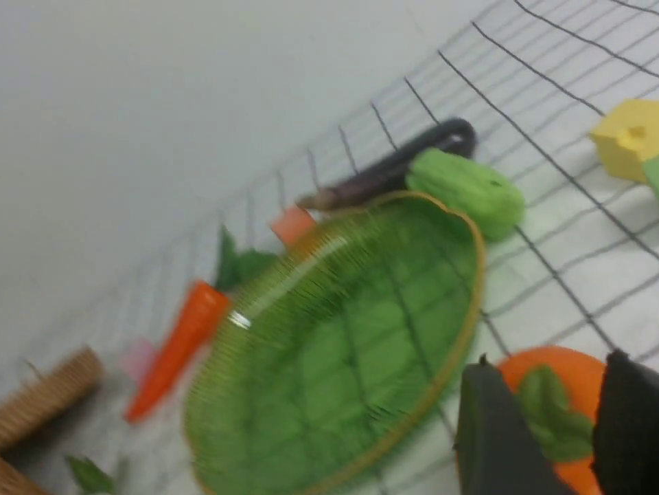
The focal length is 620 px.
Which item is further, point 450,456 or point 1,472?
point 1,472

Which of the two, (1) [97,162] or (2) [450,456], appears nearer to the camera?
(2) [450,456]

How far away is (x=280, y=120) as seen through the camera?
2.449ft

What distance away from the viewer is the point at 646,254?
357 mm

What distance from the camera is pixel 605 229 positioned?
0.390m

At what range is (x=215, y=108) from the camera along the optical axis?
0.728 metres

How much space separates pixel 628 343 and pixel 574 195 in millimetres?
138

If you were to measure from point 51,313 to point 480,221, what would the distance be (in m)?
0.661

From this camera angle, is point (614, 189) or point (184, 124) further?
point (184, 124)

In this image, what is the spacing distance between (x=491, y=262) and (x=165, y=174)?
466mm

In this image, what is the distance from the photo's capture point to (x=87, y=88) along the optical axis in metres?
0.696

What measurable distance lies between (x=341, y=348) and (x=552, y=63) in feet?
1.094

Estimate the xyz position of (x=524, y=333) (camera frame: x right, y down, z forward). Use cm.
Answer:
(11.4, 5.1, 37.0)

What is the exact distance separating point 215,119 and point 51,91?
0.182 m

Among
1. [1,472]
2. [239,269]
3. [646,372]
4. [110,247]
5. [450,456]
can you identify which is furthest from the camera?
[110,247]

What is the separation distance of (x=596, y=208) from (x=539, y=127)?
0.434ft

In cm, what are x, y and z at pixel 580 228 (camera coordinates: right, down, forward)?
(16.0, -1.2, 40.4)

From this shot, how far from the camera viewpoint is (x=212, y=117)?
0.733 m

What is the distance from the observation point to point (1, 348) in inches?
34.51

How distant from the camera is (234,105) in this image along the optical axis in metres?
0.729

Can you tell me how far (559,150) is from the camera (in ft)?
1.575

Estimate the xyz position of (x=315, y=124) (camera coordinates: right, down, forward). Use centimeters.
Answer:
(-1.7, -14.9, 75.4)

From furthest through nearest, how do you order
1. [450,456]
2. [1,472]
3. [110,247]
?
[110,247] → [1,472] → [450,456]
